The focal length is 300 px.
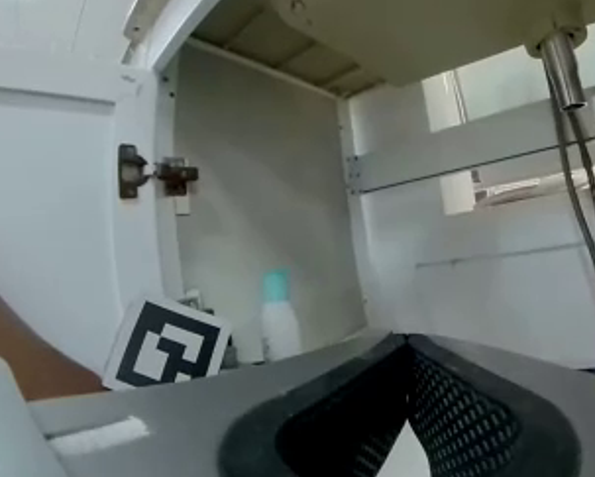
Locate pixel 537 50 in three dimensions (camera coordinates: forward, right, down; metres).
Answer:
(0.213, 0.256, -0.211)

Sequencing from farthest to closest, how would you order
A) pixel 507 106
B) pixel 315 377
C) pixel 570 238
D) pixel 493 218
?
pixel 507 106
pixel 493 218
pixel 570 238
pixel 315 377

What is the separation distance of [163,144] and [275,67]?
265 mm

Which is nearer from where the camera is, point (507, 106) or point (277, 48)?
point (277, 48)

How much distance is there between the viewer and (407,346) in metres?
0.103

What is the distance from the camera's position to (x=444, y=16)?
0.771 feet

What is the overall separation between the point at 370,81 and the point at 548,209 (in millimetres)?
464

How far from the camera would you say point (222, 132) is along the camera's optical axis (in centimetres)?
46.2

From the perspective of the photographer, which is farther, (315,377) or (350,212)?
(350,212)

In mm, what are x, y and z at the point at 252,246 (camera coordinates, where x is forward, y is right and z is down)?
(488, -70, 13)

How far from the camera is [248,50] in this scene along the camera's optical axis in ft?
1.521

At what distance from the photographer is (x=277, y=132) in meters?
0.531

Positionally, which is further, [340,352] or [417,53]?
[417,53]

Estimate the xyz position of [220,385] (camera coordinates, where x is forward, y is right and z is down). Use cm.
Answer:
(8.9, -2.4, 4.2)

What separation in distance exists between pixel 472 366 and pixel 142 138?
402 mm

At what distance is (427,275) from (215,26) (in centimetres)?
59.7

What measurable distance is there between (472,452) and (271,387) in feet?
0.197

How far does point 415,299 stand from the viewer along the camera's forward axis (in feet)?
2.018

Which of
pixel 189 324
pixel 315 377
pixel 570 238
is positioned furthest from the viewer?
pixel 570 238

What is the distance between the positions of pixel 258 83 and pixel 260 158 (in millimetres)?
139

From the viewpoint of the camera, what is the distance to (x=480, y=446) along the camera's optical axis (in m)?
0.066

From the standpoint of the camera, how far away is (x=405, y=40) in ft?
0.948

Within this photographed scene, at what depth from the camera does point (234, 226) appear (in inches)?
18.53
